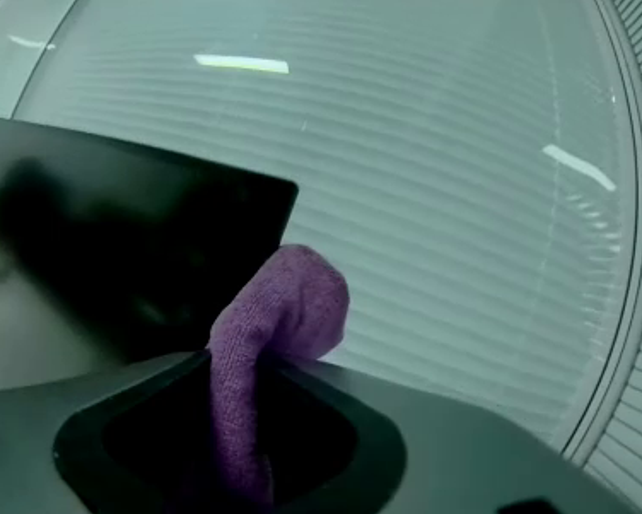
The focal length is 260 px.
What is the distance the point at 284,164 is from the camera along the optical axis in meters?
0.282

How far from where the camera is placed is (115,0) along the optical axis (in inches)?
11.72

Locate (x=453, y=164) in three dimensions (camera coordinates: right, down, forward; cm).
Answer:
(15.3, -9.7, 28.2)

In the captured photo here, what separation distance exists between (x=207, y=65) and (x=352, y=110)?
22.5cm

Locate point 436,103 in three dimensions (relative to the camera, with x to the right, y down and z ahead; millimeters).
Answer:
(148, -175, 283)

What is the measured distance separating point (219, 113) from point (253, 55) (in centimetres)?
10.3

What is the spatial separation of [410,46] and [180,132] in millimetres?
335

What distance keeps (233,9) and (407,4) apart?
27.4 centimetres

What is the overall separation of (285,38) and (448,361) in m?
0.448

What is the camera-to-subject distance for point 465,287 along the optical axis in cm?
28.0

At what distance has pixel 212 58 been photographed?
11.38 inches

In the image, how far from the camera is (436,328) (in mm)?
279

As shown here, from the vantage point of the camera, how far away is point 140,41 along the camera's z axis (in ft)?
0.965

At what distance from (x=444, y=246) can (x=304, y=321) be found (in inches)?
8.63

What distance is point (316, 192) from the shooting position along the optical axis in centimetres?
28.1

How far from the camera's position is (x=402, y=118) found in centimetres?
28.3

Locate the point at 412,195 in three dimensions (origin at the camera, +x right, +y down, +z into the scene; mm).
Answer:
(100, -63, 281)

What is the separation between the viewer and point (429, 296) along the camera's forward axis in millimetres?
280
